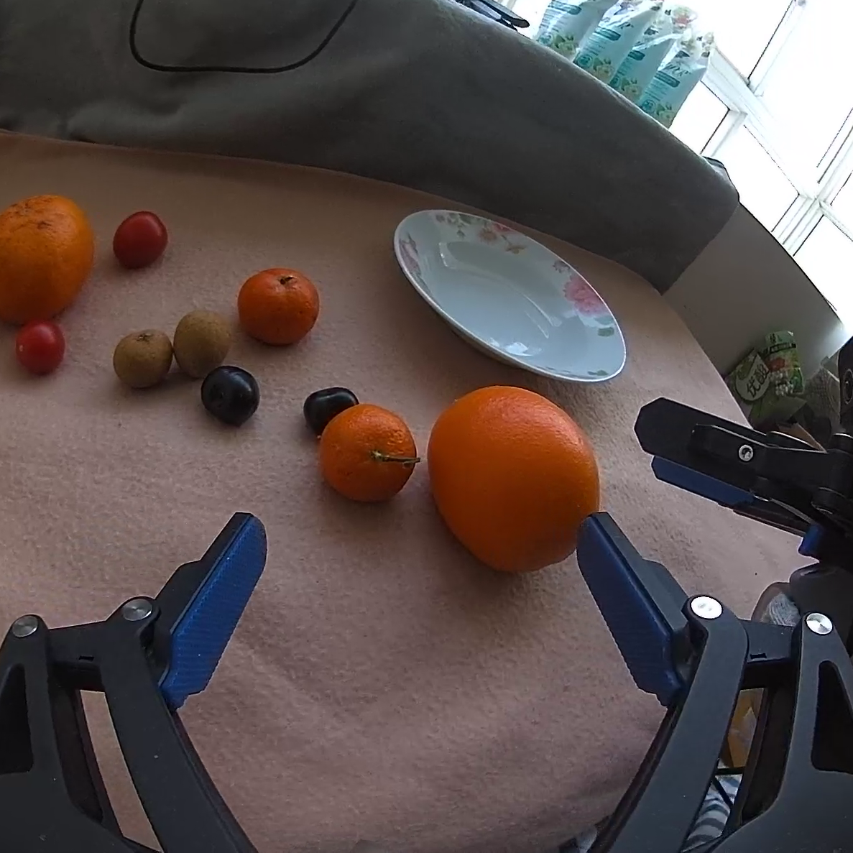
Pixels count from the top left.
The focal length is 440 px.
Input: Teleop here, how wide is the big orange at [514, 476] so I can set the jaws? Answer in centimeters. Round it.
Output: It's about 6 cm across.
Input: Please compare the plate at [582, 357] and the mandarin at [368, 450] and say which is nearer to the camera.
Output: It looks like the mandarin is nearer.
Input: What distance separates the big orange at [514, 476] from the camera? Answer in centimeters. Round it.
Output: Depth: 15 cm.
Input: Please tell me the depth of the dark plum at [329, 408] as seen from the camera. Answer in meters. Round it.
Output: It's roughly 0.18 m from the lens.
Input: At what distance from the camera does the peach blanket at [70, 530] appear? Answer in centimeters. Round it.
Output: It's 11 cm away.
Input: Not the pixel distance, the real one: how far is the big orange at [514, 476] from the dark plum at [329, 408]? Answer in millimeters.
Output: Approximately 79 mm.
